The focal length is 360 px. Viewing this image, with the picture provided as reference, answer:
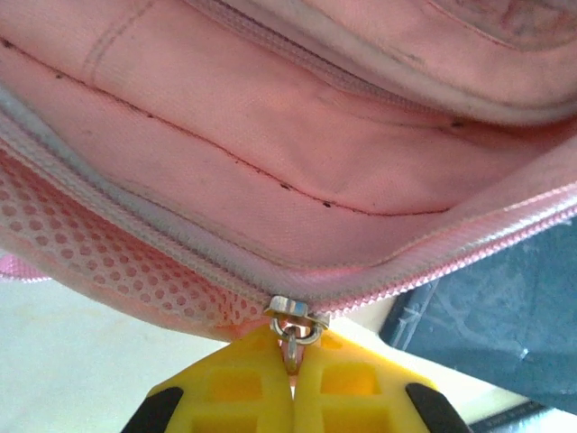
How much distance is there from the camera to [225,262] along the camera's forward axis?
0.258 ft

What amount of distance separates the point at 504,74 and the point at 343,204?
0.063m

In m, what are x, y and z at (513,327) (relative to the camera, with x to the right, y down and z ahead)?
(0.118, 0.059, 0.185)

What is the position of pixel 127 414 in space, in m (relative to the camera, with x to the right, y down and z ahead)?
(-0.068, 0.084, 0.148)

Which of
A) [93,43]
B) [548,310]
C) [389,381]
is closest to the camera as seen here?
[389,381]

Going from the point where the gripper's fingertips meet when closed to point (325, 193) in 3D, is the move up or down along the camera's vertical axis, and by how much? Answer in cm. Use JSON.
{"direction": "up", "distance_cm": 4.0}

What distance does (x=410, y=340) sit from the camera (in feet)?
0.559

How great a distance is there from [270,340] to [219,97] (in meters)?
0.063

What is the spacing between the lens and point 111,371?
142 mm

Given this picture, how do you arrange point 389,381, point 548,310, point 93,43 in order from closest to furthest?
1. point 389,381
2. point 93,43
3. point 548,310

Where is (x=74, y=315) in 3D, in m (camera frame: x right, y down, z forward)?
(-0.082, 0.039, 0.135)

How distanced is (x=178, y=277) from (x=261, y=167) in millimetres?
38

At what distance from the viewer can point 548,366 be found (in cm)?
19.6

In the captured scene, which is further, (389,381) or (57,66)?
(57,66)

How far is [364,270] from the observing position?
0.081 metres

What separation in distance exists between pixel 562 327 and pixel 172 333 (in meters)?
0.204

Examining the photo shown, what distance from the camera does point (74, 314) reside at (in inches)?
5.29

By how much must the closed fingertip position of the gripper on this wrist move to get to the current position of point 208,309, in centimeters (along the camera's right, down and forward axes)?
(-2.4, -0.8, 0.5)

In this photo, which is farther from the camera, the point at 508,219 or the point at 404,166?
the point at 404,166

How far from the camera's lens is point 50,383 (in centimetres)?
13.8

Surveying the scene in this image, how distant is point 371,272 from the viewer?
0.080m

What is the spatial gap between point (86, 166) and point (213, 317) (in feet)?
0.165

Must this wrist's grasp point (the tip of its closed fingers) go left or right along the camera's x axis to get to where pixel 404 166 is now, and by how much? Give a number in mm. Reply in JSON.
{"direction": "right", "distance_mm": 31}

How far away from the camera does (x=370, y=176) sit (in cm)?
9.8

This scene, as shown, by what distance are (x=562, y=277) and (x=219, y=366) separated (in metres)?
0.191

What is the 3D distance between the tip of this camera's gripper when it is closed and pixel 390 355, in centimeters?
9.9
